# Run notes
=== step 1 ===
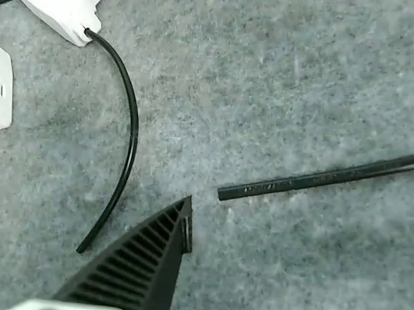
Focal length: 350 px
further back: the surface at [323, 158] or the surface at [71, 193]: the surface at [71, 193]
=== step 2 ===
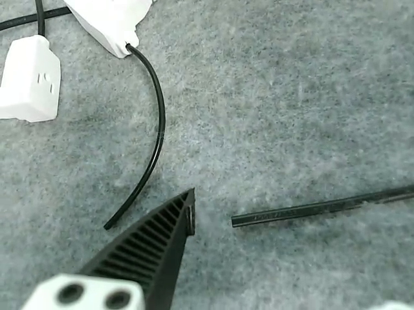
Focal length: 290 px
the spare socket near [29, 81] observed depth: 17.2 cm
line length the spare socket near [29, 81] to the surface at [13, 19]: 8.8 cm
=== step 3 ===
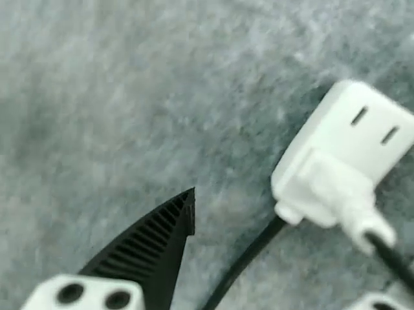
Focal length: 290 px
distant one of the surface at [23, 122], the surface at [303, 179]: the surface at [23, 122]
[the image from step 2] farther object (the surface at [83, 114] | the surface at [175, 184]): the surface at [83, 114]
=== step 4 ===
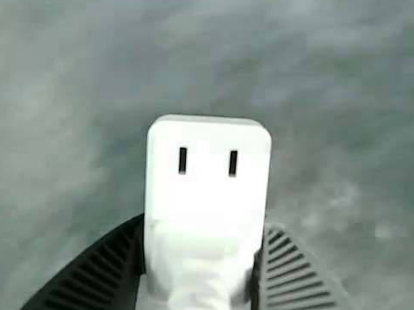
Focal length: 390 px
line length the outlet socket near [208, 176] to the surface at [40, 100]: 5.5 cm
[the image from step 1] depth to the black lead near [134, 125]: 16.6 cm
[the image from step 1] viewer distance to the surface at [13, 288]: 16.6 cm
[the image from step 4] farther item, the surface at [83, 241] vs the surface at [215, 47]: the surface at [83, 241]
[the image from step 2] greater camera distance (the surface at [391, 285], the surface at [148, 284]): the surface at [391, 285]
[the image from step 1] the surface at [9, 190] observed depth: 18.1 cm
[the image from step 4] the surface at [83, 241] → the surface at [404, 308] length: 11.4 cm
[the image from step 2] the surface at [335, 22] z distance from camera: 16.6 cm
